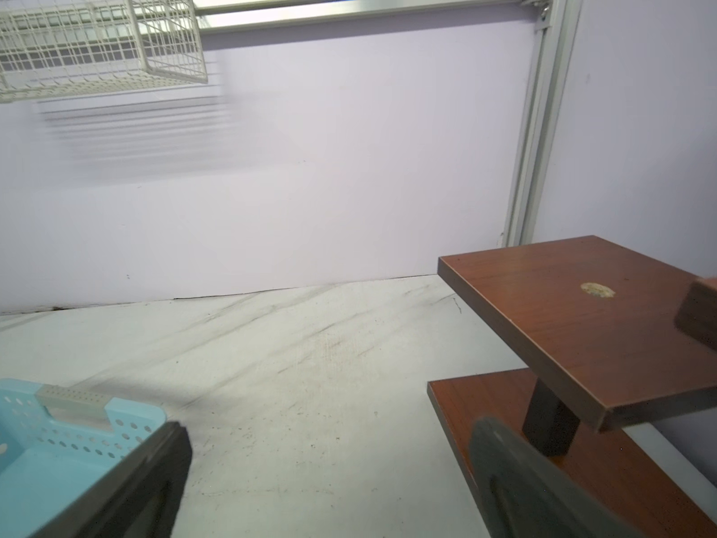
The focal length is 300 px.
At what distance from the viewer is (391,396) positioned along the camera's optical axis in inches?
13.72

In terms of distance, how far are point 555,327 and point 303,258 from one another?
38.9 cm

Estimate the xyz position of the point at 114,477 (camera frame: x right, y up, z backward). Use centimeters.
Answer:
(-5.6, -4.5, -6.4)

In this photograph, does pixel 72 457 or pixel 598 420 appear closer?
pixel 598 420

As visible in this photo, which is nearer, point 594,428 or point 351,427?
point 594,428

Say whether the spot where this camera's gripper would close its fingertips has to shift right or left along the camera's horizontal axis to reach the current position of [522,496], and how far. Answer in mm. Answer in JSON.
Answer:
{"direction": "right", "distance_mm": 49}

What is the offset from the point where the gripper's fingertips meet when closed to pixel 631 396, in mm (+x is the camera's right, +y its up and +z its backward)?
(127, -3, -50)

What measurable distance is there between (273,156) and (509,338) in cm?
37.5

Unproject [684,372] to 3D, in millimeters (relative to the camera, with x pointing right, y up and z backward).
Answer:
(148, -44, -157)

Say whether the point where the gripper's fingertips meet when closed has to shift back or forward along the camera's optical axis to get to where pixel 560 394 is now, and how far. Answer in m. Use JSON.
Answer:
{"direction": "forward", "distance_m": 0.068}

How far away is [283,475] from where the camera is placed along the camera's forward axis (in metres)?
0.275

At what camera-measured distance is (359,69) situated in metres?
0.401

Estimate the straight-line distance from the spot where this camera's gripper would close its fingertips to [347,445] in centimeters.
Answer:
23.3

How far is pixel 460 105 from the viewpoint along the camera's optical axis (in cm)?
44.0

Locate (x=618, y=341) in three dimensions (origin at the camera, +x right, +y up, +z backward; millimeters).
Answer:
(135, -35, -176)

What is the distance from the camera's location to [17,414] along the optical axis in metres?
0.253

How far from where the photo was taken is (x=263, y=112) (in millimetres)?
405

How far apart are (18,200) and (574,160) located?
2.628 feet

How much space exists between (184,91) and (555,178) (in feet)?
1.717

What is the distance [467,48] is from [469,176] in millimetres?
160

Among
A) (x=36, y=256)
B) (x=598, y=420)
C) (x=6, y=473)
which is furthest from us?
(x=36, y=256)

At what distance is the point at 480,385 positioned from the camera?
0.342 meters

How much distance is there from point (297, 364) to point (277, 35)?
39.6 cm

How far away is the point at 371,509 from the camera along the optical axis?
25.5 cm

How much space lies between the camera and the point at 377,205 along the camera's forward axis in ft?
1.601

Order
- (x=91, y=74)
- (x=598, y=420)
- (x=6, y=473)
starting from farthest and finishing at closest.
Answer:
(x=91, y=74), (x=6, y=473), (x=598, y=420)

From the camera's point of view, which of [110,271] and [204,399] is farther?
[110,271]
